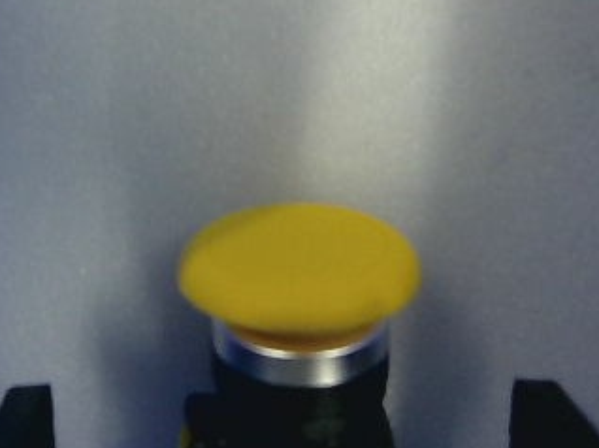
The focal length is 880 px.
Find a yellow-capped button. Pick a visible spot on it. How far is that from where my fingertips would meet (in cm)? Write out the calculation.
Where the fingertips would meet: pixel (279, 415), depth ≈ 16.0 cm
Yellow-capped button: pixel (296, 273), depth ≈ 14.1 cm
Forward = object depth − fingertip depth = 14.1 − 16.0 = -1.9 cm
Right of the fingertips ≈ 0.1 cm
Down from the fingertips ≈ -3.0 cm
Total distance = √(forward² + right² + down²) = √((-1.9)² + 0.1² + (-3.0)²) = 3.6 cm
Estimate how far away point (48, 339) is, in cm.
16.9
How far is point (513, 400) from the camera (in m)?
0.14
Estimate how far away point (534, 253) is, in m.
0.16
